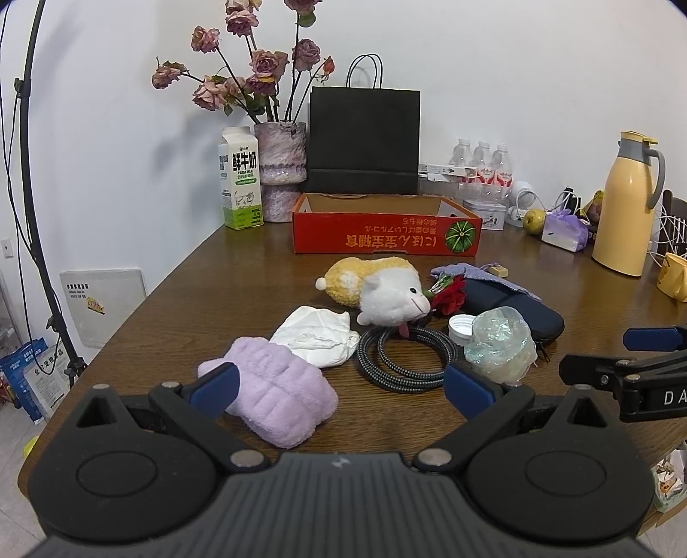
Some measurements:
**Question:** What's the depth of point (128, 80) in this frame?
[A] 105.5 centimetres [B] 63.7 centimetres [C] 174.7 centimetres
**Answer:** [B] 63.7 centimetres

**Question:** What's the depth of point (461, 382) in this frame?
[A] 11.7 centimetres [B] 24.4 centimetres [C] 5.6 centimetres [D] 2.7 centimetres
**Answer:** [A] 11.7 centimetres

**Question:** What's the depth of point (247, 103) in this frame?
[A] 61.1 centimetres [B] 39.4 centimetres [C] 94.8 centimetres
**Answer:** [A] 61.1 centimetres

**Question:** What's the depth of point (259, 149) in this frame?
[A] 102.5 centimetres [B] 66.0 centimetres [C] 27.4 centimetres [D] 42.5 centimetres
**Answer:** [B] 66.0 centimetres

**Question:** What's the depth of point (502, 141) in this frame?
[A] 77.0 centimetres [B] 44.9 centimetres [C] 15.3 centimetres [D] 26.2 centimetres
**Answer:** [A] 77.0 centimetres

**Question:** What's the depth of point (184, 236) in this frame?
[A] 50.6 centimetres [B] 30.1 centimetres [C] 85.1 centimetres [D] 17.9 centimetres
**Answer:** [C] 85.1 centimetres

